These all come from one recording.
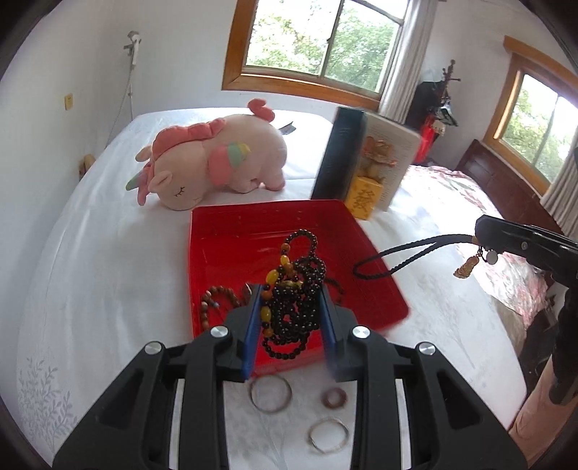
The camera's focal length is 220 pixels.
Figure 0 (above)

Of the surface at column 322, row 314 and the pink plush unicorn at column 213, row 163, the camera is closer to the surface at column 322, row 314.
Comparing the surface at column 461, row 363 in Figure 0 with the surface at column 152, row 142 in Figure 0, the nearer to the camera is the surface at column 461, row 363 in Figure 0.
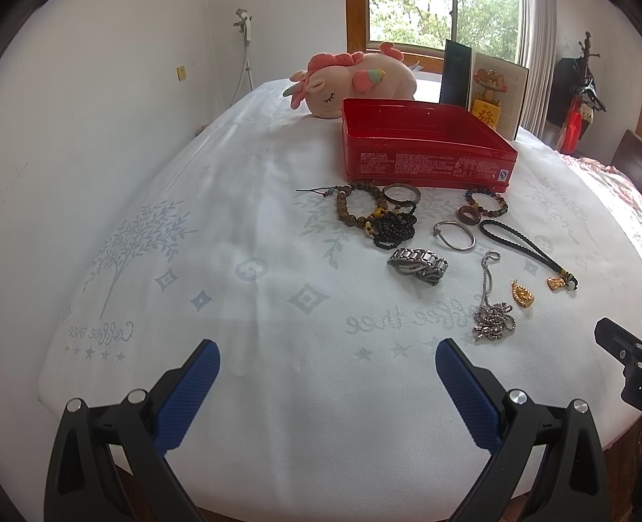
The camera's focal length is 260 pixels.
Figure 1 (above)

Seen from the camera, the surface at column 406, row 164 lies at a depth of 0.301 m.
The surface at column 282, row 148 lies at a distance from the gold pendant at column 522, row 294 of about 0.418 m.
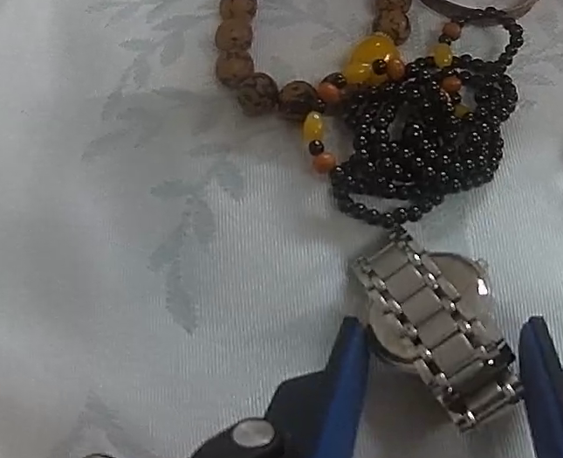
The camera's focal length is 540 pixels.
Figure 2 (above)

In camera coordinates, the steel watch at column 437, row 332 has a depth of 0.108 m.
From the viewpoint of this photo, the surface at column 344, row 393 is 0.098 m away.
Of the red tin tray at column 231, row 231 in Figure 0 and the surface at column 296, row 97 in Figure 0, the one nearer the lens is the red tin tray at column 231, row 231 in Figure 0.
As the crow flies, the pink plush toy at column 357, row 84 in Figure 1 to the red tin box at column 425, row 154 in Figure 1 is 0.296 m.
